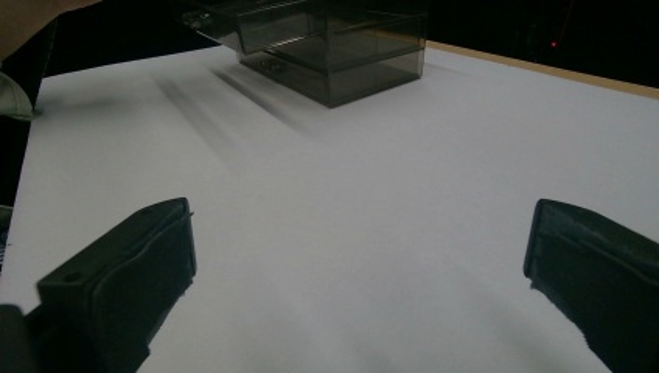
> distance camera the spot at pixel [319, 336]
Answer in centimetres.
Close to 14.3 centimetres.
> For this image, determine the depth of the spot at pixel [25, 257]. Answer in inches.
Its depth is about 7.7 inches.
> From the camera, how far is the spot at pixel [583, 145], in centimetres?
It's roughly 25.8 centimetres from the lens.
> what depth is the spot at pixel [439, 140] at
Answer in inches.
Maybe 10.9 inches.
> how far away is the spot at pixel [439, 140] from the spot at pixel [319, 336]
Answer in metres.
Approximately 0.192 metres.
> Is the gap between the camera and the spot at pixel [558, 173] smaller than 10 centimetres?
No
